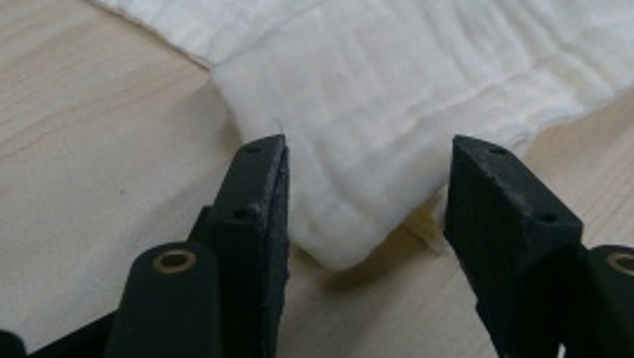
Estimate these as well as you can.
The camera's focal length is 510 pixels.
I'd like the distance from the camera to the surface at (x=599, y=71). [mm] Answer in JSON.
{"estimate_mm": 119}
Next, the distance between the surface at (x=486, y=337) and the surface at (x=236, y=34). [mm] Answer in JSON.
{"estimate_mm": 102}
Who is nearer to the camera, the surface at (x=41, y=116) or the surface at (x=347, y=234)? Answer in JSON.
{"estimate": "surface at (x=347, y=234)"}
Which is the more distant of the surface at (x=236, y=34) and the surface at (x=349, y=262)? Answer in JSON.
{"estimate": "surface at (x=236, y=34)"}
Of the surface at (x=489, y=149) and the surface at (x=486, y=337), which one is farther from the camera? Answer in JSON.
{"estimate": "surface at (x=486, y=337)"}
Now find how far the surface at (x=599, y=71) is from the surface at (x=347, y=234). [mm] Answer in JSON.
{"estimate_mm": 73}
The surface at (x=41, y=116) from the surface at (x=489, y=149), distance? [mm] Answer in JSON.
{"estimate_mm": 109}
